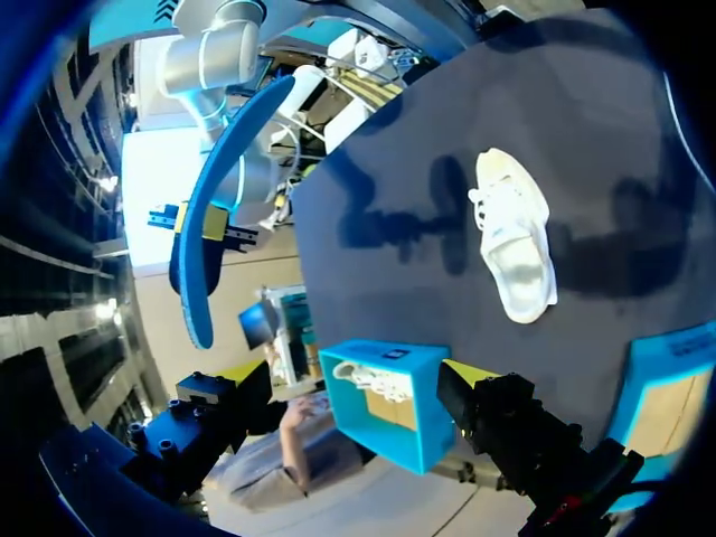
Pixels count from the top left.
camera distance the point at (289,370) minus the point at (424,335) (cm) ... 111.3
